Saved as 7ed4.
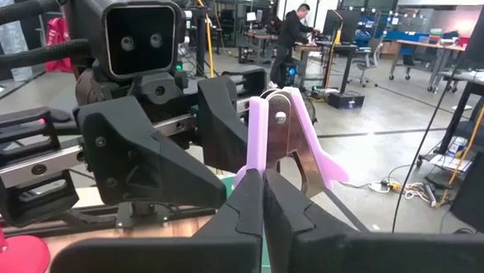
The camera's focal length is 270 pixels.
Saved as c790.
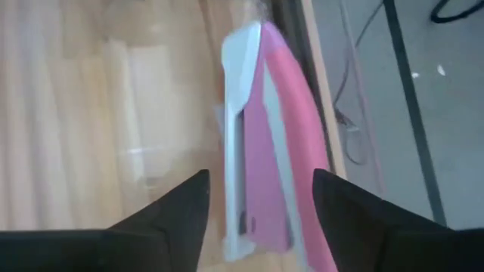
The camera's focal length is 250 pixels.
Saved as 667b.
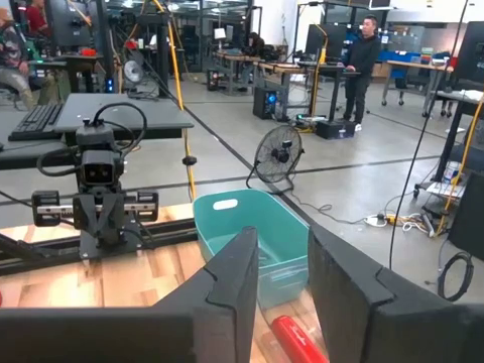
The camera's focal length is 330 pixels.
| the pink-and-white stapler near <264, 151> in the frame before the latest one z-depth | 0.5 feet |
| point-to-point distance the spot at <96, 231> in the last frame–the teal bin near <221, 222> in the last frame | 1.1 feet |
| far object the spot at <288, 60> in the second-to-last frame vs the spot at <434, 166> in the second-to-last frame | the spot at <434, 166> in the second-to-last frame |
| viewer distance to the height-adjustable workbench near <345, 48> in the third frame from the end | 14.3 feet |
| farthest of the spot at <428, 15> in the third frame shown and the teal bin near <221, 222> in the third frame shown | the spot at <428, 15> in the third frame shown |
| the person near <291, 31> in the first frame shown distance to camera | 15.0 feet |
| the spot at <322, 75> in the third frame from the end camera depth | 17.9 feet |
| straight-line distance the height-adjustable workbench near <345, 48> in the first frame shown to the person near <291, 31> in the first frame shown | 3.1 feet |
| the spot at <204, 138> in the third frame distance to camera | 14.1 feet |
